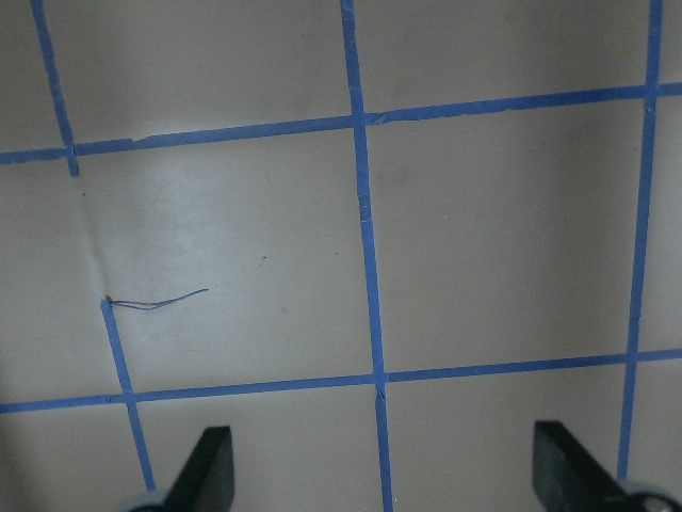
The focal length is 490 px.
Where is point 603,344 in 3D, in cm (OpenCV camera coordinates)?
(24.2, 8.6, 46.5)

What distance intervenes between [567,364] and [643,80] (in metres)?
0.259

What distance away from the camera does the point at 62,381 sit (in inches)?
18.93

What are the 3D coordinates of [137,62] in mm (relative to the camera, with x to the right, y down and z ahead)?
(-170, -154, 399)

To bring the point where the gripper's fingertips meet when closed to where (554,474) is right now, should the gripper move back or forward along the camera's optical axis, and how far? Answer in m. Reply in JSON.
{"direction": "back", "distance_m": 0.029}

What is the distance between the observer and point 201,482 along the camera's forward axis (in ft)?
0.379

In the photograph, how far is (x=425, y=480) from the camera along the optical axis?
0.510 meters

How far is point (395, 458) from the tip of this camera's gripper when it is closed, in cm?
37.6

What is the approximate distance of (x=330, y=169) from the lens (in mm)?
421

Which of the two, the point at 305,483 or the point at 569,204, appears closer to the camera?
the point at 569,204

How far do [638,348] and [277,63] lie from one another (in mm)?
418

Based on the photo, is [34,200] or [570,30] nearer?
[570,30]

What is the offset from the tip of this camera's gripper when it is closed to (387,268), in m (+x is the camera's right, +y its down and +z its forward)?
(0.025, -0.046, 0.286)

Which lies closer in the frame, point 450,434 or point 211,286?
point 211,286

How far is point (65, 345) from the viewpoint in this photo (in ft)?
1.542

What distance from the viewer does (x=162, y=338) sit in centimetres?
46.7

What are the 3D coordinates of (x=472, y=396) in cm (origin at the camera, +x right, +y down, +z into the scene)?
(12.2, 14.0, 48.2)

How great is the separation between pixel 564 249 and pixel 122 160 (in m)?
0.394

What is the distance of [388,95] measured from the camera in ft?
1.326

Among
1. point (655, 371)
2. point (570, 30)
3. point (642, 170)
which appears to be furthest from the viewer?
point (655, 371)

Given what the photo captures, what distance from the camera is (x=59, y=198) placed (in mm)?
431

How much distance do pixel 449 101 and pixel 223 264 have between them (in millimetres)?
241

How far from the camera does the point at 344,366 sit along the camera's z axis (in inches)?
18.66

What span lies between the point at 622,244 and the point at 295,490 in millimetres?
401

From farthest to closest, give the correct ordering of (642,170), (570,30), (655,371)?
(655,371) → (642,170) → (570,30)

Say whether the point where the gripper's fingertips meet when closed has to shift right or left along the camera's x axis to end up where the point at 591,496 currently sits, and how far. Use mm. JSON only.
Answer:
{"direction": "right", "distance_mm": 44}

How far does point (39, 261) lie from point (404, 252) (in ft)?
1.086
